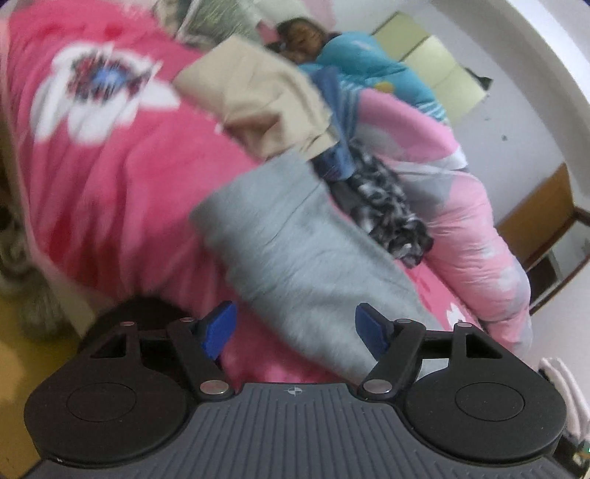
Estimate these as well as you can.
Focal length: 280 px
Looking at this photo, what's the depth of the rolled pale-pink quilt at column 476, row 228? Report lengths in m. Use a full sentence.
The camera sees the rolled pale-pink quilt at column 476, row 228 at a depth of 0.695 metres.
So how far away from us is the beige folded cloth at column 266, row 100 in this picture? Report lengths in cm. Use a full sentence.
The range from the camera to the beige folded cloth at column 266, row 100 is 36.5 centimetres.
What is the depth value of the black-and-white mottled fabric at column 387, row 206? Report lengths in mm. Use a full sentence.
The black-and-white mottled fabric at column 387, row 206 lies at roughly 545 millimetres from the camera.
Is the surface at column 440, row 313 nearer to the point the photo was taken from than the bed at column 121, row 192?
Nope
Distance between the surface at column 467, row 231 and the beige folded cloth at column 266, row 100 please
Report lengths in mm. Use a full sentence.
The surface at column 467, row 231 and the beige folded cloth at column 266, row 100 sit about 647 millimetres from each other.
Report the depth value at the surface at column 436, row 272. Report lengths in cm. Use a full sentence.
Along the camera's viewing axis, the surface at column 436, row 272 is 77.6 centimetres out.
